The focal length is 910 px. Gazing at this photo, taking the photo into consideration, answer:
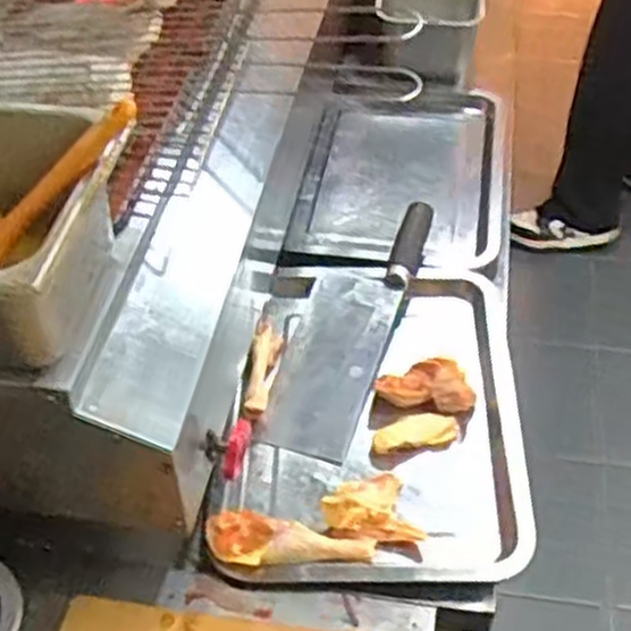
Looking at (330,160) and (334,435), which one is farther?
(330,160)

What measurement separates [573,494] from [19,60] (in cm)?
122.5

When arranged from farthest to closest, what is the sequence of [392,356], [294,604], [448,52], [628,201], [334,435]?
[628,201] → [448,52] → [392,356] → [334,435] → [294,604]

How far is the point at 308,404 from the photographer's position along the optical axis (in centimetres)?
82.3

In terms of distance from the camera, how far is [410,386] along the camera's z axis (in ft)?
2.660

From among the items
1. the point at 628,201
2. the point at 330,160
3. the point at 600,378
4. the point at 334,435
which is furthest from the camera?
the point at 628,201

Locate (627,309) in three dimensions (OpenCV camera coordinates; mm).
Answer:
(702, -14, 2017)

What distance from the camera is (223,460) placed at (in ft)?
2.219

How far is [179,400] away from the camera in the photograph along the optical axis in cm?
61.4

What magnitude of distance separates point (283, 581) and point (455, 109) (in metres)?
0.681

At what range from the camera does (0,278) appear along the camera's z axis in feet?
1.586

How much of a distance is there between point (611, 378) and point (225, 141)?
123.0 cm

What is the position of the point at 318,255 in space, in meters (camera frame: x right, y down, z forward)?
(0.003, -0.062, 0.951)

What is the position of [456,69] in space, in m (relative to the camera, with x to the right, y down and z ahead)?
(0.187, -0.324, 1.196)

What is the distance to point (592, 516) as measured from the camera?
62.15 inches

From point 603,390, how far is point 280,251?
106.2 cm

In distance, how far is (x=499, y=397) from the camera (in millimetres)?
847

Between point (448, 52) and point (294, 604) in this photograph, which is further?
point (448, 52)

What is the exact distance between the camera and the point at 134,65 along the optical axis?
0.722 meters

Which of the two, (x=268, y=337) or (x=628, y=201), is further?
(x=628, y=201)

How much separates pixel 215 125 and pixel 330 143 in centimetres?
37.2

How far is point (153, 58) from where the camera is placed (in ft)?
2.394

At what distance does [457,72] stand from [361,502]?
682mm
